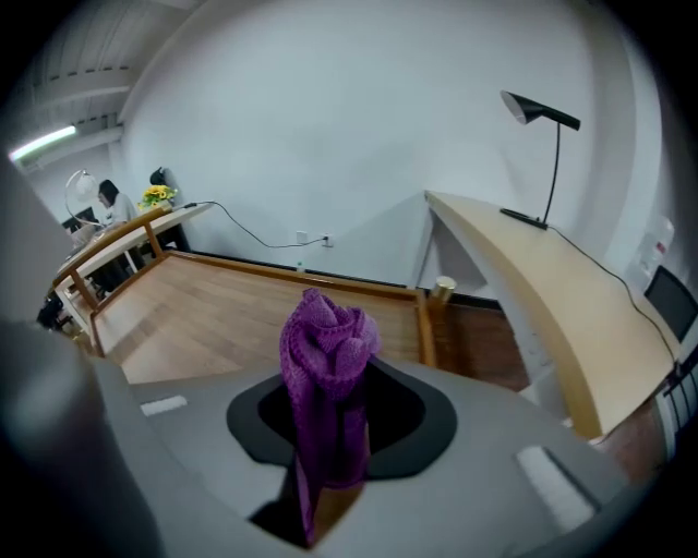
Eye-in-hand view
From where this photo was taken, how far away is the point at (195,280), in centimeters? approximately 24.1 centimeters
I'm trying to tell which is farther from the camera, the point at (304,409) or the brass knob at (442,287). the brass knob at (442,287)
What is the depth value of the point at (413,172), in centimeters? approximately 71.4 centimeters
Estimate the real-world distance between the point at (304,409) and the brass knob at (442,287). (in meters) approximately 0.176 meters
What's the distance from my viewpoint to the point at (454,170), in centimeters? approximately 64.6 centimeters
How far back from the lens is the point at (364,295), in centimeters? approximately 22.9 centimeters
